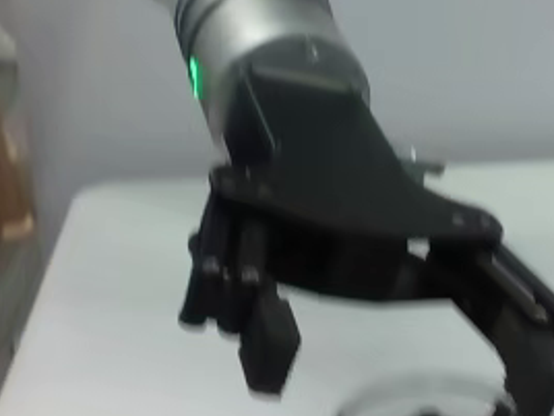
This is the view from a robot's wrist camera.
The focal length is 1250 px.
Prompt: What depth does the camera see the point at (91, 373) at? Reply in plain English.
Response: Estimated at 60.0 cm.

Prompt: What's the depth of the point at (414, 27) in this frame? Reply in plain English.
Response: Looks like 83.4 cm.

Prompt: Which sits in front relative to the camera, the point at (174, 172) or the point at (311, 394)? Reply in plain English.
Response: The point at (311, 394), it seems.

Prompt: Less than 100 cm from the camera: is that where the point at (313, 361) is?
Response: Yes.

Prompt: How far does the point at (255, 402) lie from the point of view of this shot? Reply in plain English.
Response: It's 56.3 cm away.

Prompt: Does the point at (319, 388) lie beyond 120 cm of the camera?
Response: No.

Prompt: So how far is the point at (414, 27) from the point at (313, 361)? Reply in plain English.
Response: About 31.8 cm apart.

